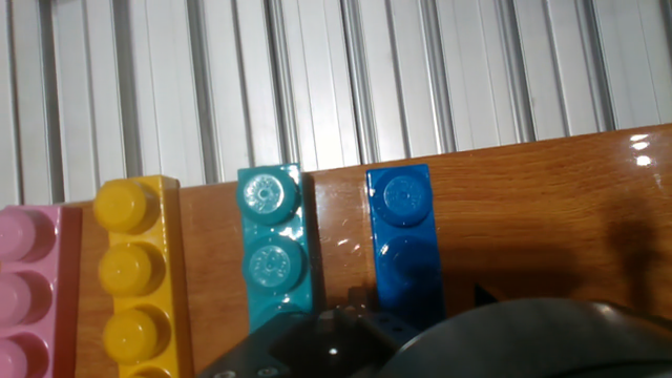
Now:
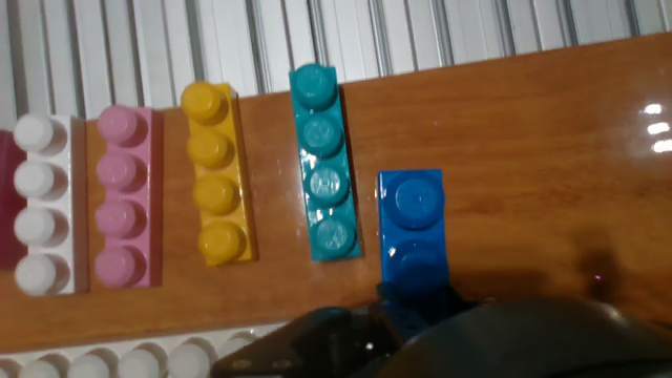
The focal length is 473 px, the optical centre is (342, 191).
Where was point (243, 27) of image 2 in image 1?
[189, 98]
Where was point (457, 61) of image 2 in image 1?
[460, 147]
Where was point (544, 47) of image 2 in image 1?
[572, 133]
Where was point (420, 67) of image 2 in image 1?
[413, 154]
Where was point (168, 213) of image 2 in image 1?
[83, 339]
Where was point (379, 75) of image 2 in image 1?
[361, 163]
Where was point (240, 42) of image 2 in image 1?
[185, 117]
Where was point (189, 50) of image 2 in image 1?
[119, 126]
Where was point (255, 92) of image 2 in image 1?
[202, 182]
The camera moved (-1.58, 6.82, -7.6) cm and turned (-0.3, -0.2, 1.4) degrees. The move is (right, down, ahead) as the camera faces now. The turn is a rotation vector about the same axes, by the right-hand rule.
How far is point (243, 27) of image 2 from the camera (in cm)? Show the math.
Same point in image 1: (189, 98)
Lens distortion: small
With the camera's turn undone = (189, 98) rotated by (0.3, 0.2, -1.4) degrees = (188, 99)
Shift in y = 99 - 27 = 72 px
Pixels from centre = 99 - 191 = -92 px
Depth = (focal length * move down - pixels from centre * move ahead) / shift = (473 * 6.82 - (-92) * (-7.6)) / 72 = (3225.86 - 699.2) / 72 = 2526.66 / 72 = 35.1 cm
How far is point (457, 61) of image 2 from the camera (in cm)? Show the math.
Same point in image 1: (460, 147)
Lens distortion: small
With the camera's turn undone = (460, 147) rotated by (0.3, 0.2, -1.4) degrees = (461, 142)
Shift in y = 142 - 61 = 81 px
Pixels from centre = 142 - 191 = -49 px
Depth = (focal length * move down - pixels from centre * move ahead) / shift = (473 * 6.82 - (-49) * (-7.6)) / 81 = (3225.86 - 372.4) / 81 = 2853.46 / 81 = 35.2 cm
